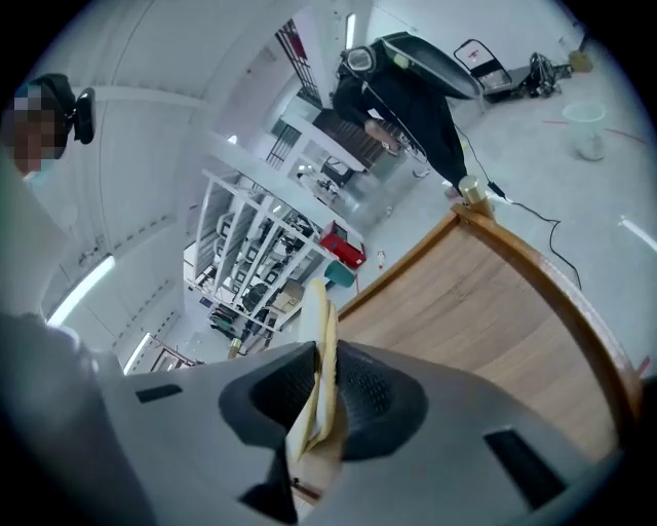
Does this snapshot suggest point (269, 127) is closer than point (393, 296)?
No

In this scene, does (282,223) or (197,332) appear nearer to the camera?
(282,223)

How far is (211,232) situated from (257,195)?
3.166 feet

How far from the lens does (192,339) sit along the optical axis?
11.680 feet

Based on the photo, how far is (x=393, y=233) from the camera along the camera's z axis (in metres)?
1.500

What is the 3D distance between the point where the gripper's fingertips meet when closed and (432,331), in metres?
0.114

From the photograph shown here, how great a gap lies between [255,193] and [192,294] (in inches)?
209.71

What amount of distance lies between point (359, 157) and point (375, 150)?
42.6 centimetres

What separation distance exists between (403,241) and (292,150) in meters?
6.829

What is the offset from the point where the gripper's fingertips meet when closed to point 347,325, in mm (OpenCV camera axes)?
(40, 43, 142)

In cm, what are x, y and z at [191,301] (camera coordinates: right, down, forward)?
(-476.1, 118.0, 435.1)

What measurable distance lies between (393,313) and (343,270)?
143.5 cm

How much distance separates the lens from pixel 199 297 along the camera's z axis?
15.317 ft

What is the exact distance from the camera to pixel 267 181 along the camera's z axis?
1.683 meters

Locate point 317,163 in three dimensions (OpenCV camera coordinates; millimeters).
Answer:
(-425, -4460, 5939)

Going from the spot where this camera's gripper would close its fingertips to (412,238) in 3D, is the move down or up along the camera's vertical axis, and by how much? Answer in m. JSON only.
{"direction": "up", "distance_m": 0.302}

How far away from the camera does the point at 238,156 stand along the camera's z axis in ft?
5.023

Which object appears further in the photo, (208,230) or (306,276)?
(306,276)

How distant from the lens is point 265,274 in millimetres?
2173

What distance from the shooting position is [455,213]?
0.154 m

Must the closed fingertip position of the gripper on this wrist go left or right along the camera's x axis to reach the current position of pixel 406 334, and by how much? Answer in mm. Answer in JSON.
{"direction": "right", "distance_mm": 94}

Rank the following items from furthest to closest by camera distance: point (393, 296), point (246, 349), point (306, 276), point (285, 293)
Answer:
point (246, 349), point (306, 276), point (285, 293), point (393, 296)

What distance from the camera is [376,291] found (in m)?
0.227

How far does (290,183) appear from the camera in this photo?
1736mm

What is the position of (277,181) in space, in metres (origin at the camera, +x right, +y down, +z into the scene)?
(-0.608, -1.053, 1.704)

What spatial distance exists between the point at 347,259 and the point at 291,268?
0.697 meters

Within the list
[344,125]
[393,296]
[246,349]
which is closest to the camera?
[393,296]
